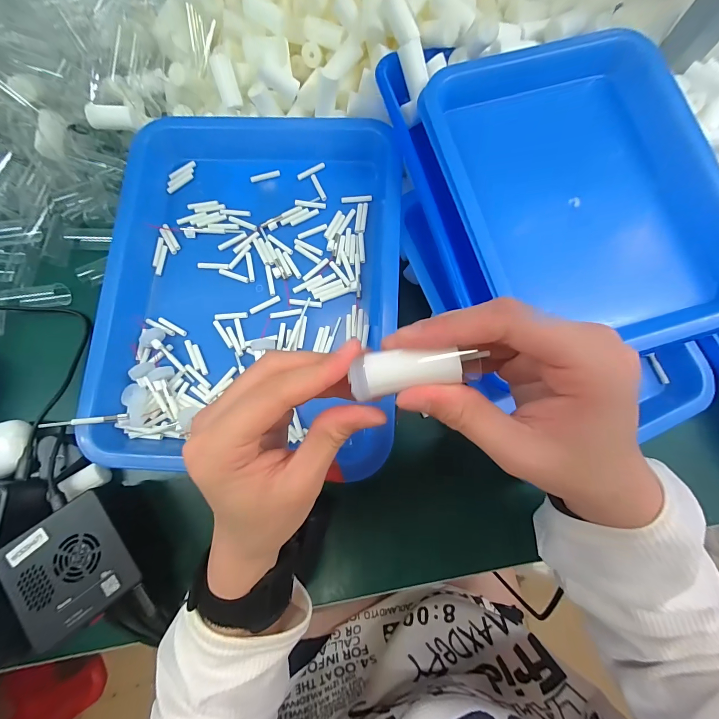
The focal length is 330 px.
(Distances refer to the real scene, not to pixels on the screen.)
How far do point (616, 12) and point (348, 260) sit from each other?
1.326 feet

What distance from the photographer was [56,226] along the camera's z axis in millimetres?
330

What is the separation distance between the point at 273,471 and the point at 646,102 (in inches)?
17.05

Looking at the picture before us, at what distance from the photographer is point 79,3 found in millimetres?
345

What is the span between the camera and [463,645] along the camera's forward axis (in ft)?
1.188

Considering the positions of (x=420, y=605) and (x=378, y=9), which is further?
(x=420, y=605)

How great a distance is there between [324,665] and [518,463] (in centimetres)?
41.0

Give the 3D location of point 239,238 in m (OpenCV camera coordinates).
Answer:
(-0.119, -0.120, 0.322)

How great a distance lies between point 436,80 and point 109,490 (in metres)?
0.438

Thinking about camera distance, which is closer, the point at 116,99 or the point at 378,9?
the point at 378,9

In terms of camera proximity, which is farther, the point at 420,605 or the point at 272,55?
the point at 420,605

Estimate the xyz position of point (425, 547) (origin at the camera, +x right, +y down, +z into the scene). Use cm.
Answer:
(6.0, 17.1, 29.5)

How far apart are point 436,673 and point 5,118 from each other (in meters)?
0.719

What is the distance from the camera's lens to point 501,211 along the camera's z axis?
0.394m

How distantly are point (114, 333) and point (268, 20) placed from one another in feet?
1.098

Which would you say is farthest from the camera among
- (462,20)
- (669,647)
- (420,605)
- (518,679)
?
(420,605)

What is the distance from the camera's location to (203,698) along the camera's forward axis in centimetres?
18.8

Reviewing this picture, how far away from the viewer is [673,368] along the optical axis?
31.1cm

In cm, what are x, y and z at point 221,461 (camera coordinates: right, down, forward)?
(-5.8, 4.3, 13.6)

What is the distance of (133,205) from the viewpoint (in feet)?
1.018

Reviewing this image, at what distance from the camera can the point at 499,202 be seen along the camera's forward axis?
1.291 feet

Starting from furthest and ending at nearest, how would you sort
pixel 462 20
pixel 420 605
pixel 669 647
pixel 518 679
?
pixel 420 605 → pixel 518 679 → pixel 462 20 → pixel 669 647

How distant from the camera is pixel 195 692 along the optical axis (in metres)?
0.188
